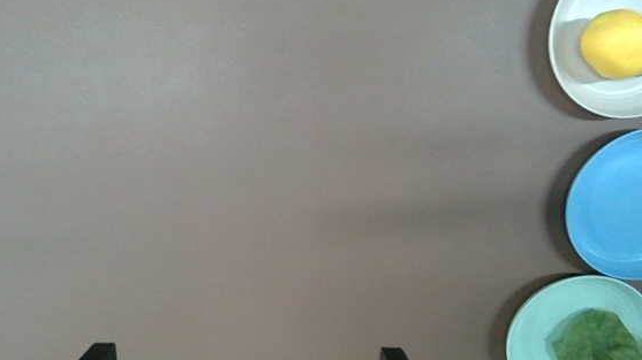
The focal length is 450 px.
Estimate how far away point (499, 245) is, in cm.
59.7
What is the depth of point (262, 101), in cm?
56.3
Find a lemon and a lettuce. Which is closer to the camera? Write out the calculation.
Lemon: at (611, 43), depth ≈ 48.5 cm
Lettuce: at (596, 346), depth ≈ 59.0 cm
Depths: 48.5 < 59.0
Closer to the camera: lemon
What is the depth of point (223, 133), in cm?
57.3
